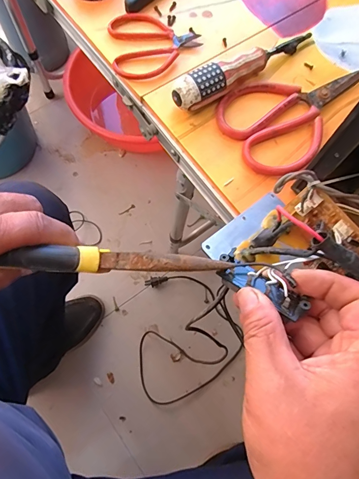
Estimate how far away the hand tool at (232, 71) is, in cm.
37.0
